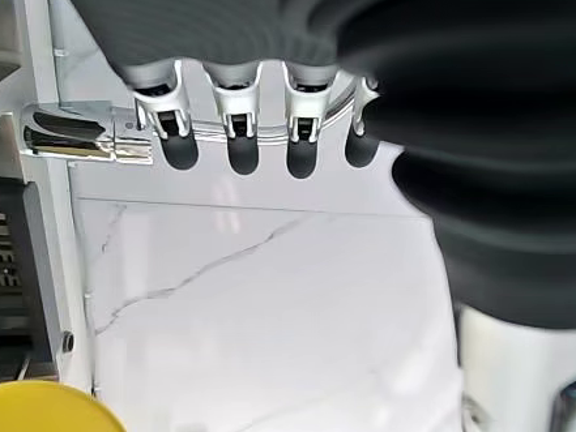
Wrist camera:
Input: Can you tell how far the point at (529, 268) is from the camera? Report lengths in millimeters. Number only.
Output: 60
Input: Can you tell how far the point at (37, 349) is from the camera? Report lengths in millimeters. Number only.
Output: 402
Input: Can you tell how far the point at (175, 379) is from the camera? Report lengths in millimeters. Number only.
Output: 720
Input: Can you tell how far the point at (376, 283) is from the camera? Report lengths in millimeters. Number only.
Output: 710
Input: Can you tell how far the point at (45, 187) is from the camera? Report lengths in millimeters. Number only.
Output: 407
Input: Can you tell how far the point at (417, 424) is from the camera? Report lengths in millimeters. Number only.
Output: 1016
